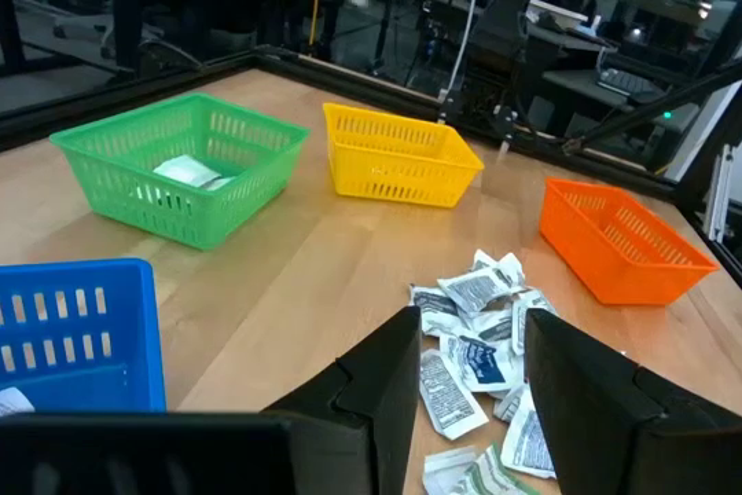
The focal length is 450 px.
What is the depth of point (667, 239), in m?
0.454
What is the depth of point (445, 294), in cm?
33.9
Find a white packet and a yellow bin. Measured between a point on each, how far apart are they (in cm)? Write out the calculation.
White packet: at (458, 417), depth ~ 24.2 cm
Yellow bin: at (403, 160), depth ~ 41.0 cm
Gap in the image plane ~ 17.9 cm
Depth gap = 41.0 - 24.2 = 16.8 cm
Total distance = sqrt(gap in the image plane**2 + depth gap**2) = sqrt(17.9**2 + 16.8**2) = 24.5 cm
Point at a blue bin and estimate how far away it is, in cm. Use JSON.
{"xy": [70, 311], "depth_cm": 19.7}
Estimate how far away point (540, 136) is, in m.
0.717
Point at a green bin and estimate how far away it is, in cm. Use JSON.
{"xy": [195, 125], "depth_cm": 39.8}
